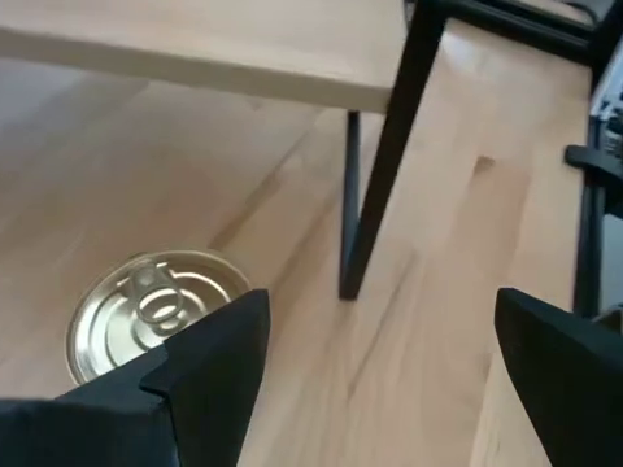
Estimate, in the real 3D scene, the distance from pixel (312, 36) to pixel (312, 62). (Unit: cm) Answer in a sentence.
Answer:
I get 1.9 cm.
How far into the scene is pixel (300, 121), counting from the camera (cm)? Tell me briefly.
Answer:
Maybe 37.6 cm.
Tell me the distance from the camera to pixel (439, 73). (Unit: cm) Answer in a sentence.
Answer:
It's roughly 45.5 cm from the lens.
distance from pixel (295, 164) to pixel (501, 286) (cm)? Answer in a sentence.
Answer:
I get 18.2 cm.
